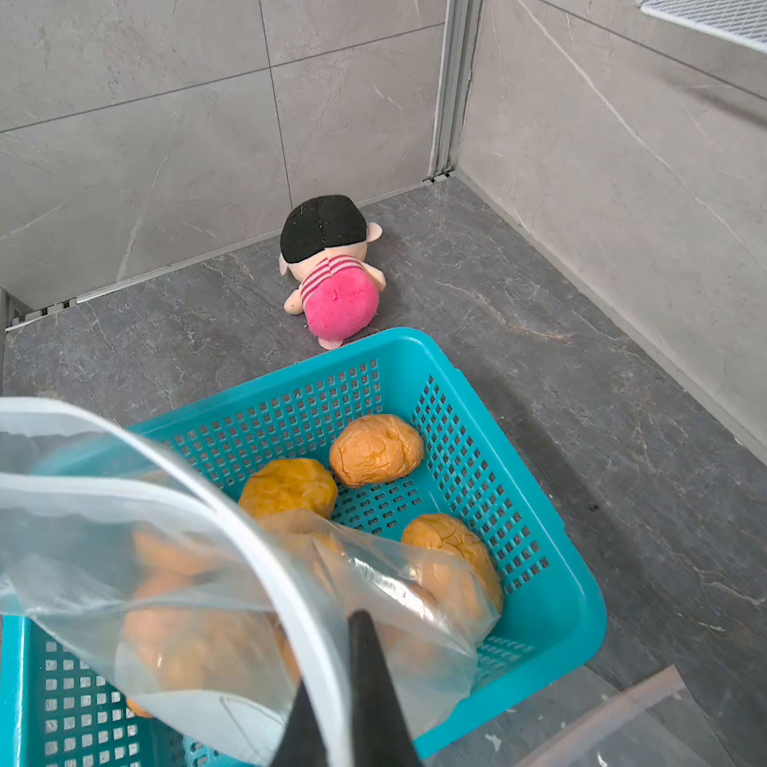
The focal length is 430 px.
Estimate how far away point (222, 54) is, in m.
0.53
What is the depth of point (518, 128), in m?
0.60
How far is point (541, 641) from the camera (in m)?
0.26
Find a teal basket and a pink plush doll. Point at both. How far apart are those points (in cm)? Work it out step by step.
Teal basket: at (284, 413), depth ≈ 38.4 cm
Pink plush doll: at (326, 232), depth ≈ 51.7 cm
Offset across the image ≈ 19.7 cm
Depth offset = 51.7 − 38.4 = 13.3 cm
Straight-line distance = √(offset across the image² + depth offset²) = √(19.7² + 13.3²) = 23.8 cm
